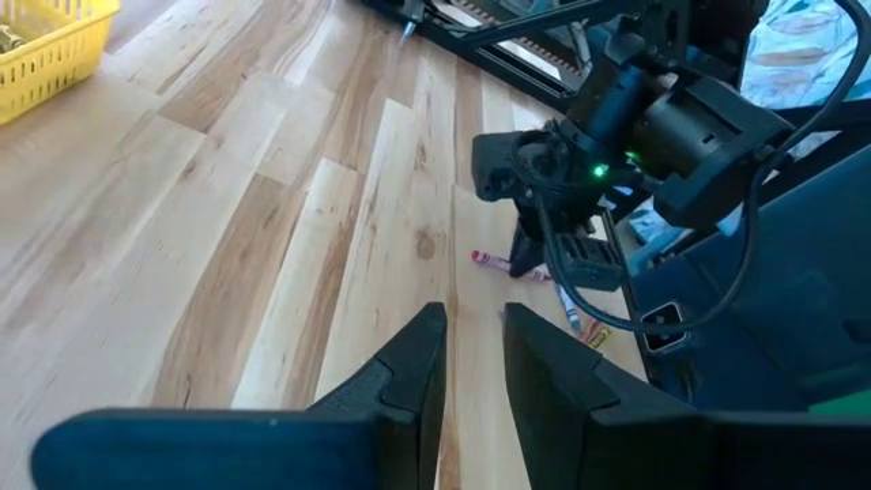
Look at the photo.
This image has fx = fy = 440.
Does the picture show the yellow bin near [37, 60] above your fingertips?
yes

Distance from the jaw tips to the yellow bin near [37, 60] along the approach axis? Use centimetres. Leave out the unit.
19.0

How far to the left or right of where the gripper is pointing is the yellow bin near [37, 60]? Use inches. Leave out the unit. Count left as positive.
10.0

